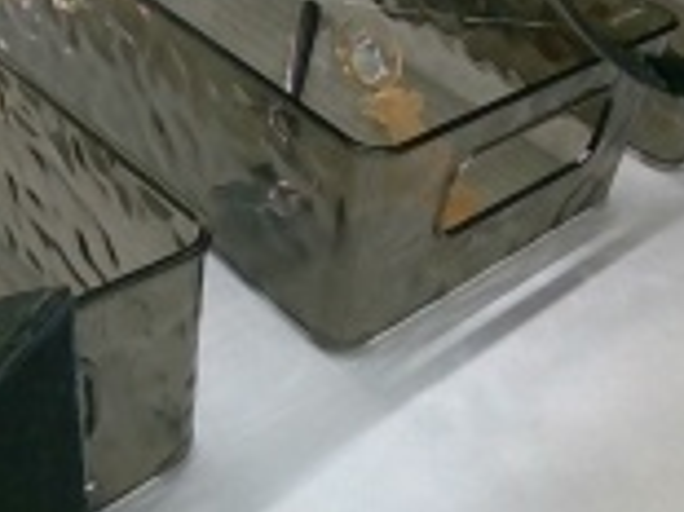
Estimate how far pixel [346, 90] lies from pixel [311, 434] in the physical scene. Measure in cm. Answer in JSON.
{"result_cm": 18.5}

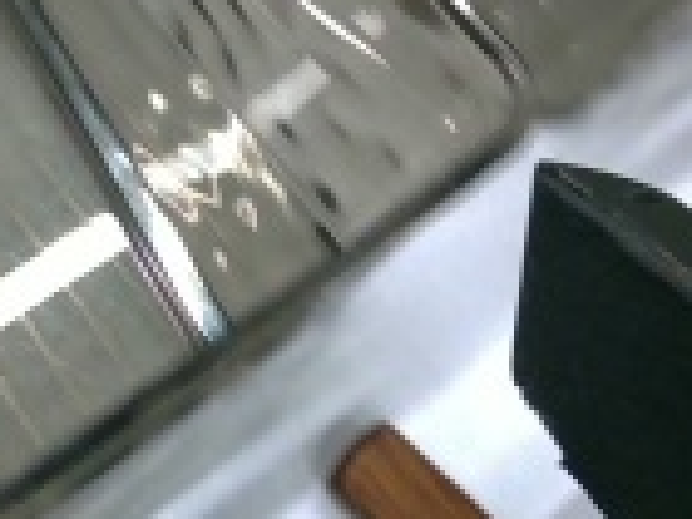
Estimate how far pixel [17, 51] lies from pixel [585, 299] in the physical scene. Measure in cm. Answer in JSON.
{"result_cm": 14.7}

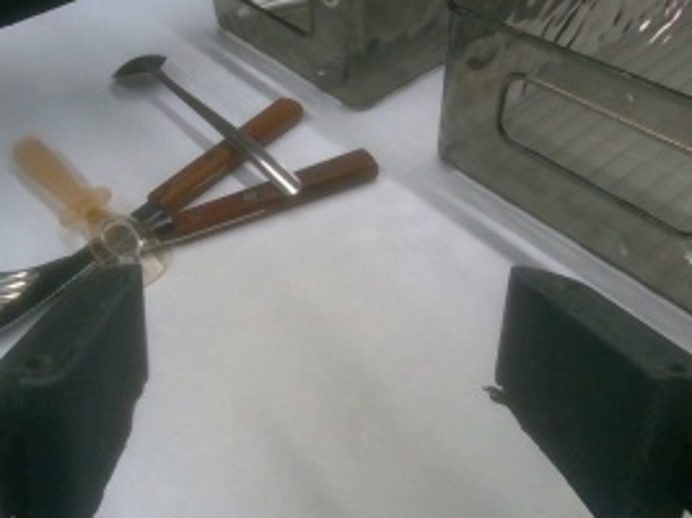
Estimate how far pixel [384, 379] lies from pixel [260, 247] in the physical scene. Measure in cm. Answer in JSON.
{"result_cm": 8.2}

